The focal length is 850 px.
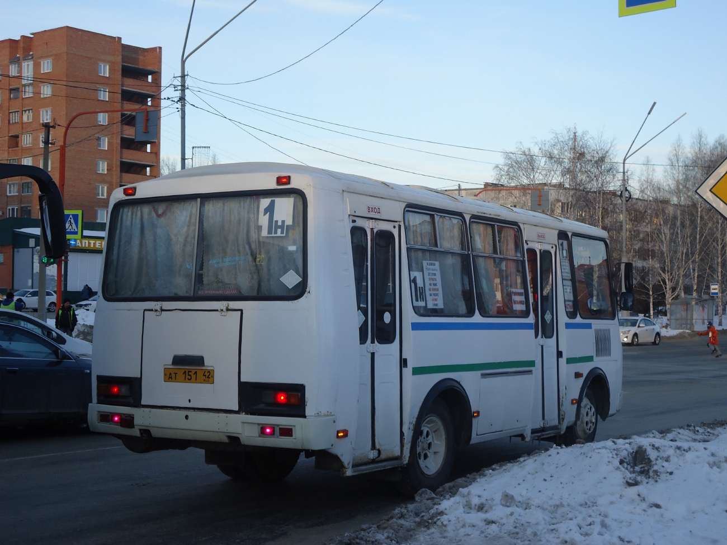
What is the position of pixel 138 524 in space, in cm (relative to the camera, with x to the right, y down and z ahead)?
(-175, 196, 661)

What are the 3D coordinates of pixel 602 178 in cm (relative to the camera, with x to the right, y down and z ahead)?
(1631, -645, 5797)

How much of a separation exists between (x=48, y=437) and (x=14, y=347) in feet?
4.65

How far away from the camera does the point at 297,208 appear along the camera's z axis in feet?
21.7

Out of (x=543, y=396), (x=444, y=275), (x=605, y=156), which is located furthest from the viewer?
(x=605, y=156)

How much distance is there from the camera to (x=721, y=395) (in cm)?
1805

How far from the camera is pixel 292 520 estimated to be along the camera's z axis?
682 cm

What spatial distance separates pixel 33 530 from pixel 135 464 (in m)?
2.97

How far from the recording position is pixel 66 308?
22844mm

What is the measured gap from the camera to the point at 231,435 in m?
6.40

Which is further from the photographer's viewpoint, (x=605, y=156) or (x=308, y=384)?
(x=605, y=156)

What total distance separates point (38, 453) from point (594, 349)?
6884mm

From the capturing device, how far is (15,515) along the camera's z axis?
6.86 m

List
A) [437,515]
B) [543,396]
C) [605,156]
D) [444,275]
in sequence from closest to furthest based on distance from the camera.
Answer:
[437,515]
[444,275]
[543,396]
[605,156]

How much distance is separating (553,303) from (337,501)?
3745 mm

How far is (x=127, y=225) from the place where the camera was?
747 cm

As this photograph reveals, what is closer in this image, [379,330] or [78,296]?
[379,330]

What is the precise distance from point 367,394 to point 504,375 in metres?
2.42

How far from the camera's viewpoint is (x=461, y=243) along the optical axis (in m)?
8.34

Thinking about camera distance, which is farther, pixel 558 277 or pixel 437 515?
pixel 558 277

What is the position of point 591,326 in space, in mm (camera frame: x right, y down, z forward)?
(2871, 682, 10680)

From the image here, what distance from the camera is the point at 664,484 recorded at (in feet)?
20.2

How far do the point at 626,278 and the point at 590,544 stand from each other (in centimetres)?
652
